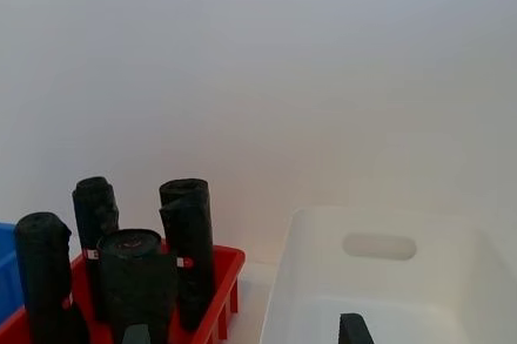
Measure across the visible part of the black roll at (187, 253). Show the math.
Real span ≈ 15.7 cm
Edges: (182, 180), (194, 329)
Span in the image = √((194 − 182)² + (329 − 180)²) = 149 px
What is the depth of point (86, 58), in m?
0.586
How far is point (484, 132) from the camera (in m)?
0.486
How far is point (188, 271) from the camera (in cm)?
45.6
